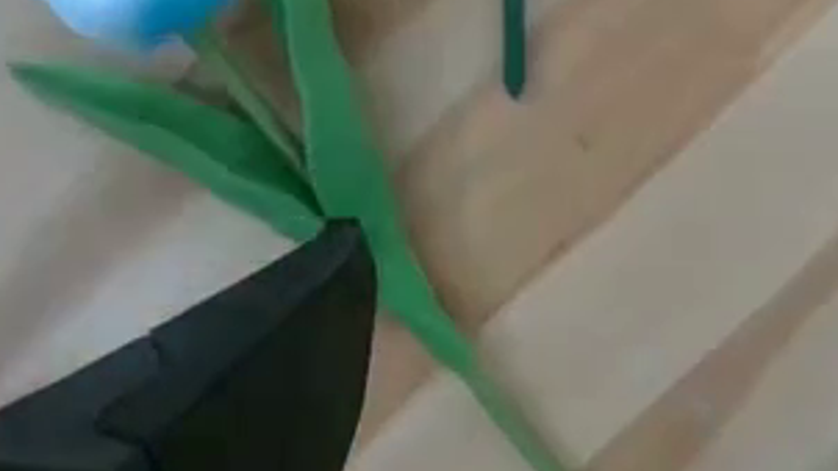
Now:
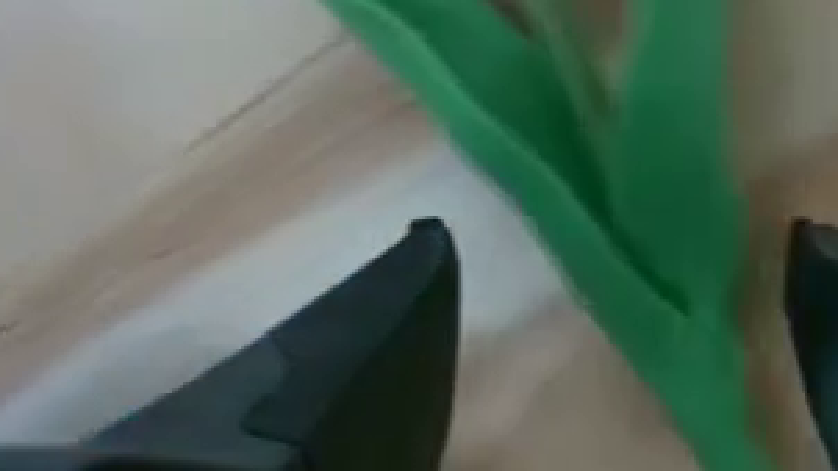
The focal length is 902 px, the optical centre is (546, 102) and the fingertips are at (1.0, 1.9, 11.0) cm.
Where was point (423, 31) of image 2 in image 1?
[181, 134]
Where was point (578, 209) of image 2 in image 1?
[306, 211]
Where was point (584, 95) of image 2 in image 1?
[287, 144]
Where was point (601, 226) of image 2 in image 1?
[318, 214]
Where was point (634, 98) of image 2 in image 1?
[313, 138]
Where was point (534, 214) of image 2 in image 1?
[274, 221]
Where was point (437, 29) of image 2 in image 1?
[188, 129]
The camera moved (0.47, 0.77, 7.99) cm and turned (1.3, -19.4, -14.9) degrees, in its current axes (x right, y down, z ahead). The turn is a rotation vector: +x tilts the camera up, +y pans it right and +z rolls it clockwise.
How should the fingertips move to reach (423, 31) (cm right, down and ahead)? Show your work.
In image 1: (181, 134)
Lens distortion: small
Without the rotation = (181, 134) rotated by (-1.3, 19.4, 14.9) degrees = (503, 101)
Parallax in x = 503 - 423 = 80 px
Pixels from centre = 503 - 546 = -43 px
Depth = (focal length × move right - pixels from centre × move ahead) / parallax = (902 × 0.47 - (-43) × 7.99) / 80 = (423.94 - (-343.57)) / 80 = 767.51 / 80 = 9.6 cm
Right of the camera = (x - centre x) × depth / focal length = (423 - 546) × 9.6 / 902 = -1.3 cm
Down from the camera = (y - centre y) × depth / focal length = (31 - 102) × 9.6 / 902 = -0.8 cm
Offset = (right, down, depth) - fingertips = (-1.3, -0.8, 9.6) - (1.0, 1.9, 11.0) = (-2.3, -2.7, -1.4) cm
Between the fingers? no
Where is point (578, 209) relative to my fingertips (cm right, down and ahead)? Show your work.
In image 1: (306, 211)
Lens distortion: small, but there's too little parallax to triangulate reliably
Depth ≈ 10.4 cm
Right of the camera = (x - centre x) × depth / focal length = (578 - 546) × 10.4 / 902 = 0.4 cm
Down from the camera = (y - centre y) × depth / focal length = (209 - 102) × 10.4 / 902 = 1.2 cm
Offset = (right, down, depth) - fingertips = (0.4, 1.2, 10.4) - (1.0, 1.9, 11.0) = (-0.6, -0.7, -0.6) cm
Between the fingers? yes
